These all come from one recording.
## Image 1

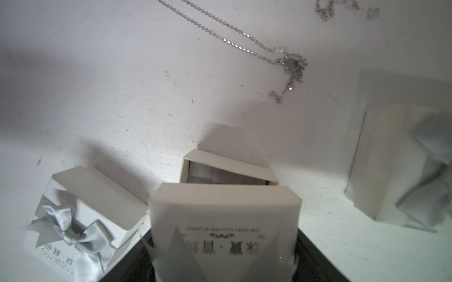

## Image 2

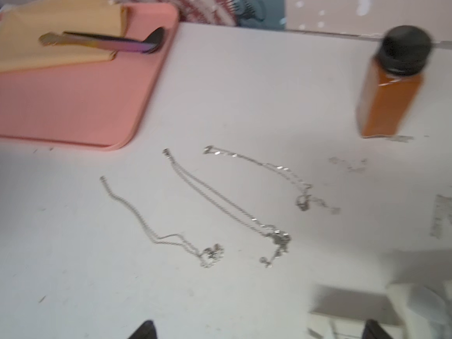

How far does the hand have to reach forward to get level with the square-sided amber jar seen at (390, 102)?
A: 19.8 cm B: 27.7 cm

A

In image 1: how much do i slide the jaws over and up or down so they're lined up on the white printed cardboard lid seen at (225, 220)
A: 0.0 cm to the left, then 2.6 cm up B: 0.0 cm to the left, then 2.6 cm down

A

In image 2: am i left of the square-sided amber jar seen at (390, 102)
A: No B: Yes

B

